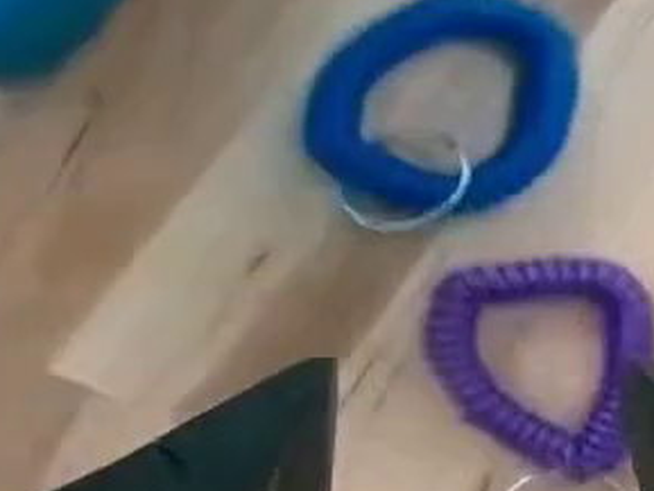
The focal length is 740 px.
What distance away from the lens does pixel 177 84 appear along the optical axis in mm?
154

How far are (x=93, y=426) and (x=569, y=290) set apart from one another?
0.096 metres

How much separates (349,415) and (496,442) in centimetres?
2.9

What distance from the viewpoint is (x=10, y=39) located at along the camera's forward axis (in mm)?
145

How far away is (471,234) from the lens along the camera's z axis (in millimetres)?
146

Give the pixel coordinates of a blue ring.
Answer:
(440, 100)

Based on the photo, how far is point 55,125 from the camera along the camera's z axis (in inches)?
6.03

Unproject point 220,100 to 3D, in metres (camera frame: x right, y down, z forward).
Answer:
(-0.021, -0.029, 0.153)

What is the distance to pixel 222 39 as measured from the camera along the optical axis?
6.09 inches

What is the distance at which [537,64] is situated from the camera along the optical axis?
0.146m

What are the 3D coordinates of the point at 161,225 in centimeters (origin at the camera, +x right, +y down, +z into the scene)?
(-3.2, -0.4, 14.9)

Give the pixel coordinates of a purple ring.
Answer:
(535, 360)

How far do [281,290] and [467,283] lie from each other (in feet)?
0.120

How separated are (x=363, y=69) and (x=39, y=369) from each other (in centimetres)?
8.6

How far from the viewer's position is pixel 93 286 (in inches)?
5.82

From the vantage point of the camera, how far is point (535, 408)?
0.140 metres
